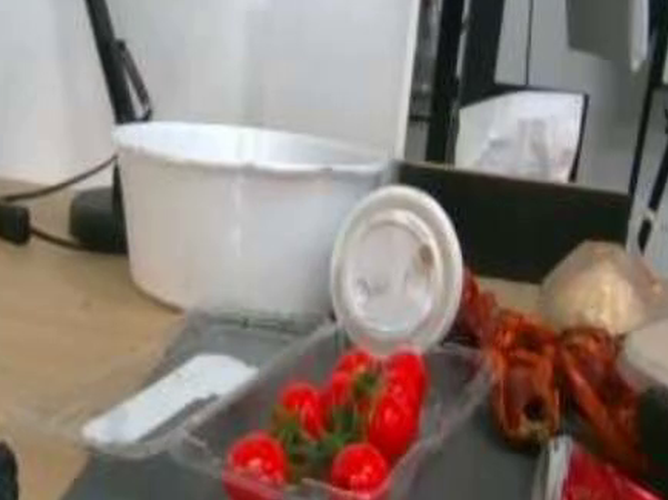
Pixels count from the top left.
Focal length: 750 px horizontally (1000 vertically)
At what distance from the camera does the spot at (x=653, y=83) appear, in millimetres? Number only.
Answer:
2476
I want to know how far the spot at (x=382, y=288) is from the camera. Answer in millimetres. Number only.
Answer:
492
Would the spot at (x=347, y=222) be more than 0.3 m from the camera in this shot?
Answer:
yes
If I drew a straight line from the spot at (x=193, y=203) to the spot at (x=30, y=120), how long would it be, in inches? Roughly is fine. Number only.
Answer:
18
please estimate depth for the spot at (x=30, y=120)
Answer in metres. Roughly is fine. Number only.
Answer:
0.88
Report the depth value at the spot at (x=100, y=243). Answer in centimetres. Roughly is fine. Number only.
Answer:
66
